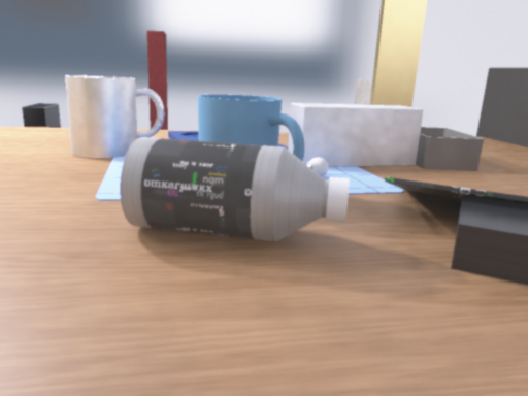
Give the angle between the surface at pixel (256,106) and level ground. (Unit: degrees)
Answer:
89
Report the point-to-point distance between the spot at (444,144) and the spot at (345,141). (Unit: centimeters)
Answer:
13.4
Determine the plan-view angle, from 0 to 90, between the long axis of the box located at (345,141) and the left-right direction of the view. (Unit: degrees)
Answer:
15
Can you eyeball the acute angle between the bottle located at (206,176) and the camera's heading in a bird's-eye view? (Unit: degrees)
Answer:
80
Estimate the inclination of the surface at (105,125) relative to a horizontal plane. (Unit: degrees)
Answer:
90
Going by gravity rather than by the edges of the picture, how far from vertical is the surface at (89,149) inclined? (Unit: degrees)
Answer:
0
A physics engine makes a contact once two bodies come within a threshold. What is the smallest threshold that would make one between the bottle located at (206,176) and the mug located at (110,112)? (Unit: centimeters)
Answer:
22.8
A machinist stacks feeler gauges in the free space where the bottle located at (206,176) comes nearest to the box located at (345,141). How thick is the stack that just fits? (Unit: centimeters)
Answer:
20.9
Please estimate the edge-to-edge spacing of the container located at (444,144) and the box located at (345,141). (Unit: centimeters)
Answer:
0.6
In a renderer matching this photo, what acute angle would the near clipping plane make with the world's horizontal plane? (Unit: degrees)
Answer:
74
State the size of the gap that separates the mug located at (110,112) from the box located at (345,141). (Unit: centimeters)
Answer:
17.3
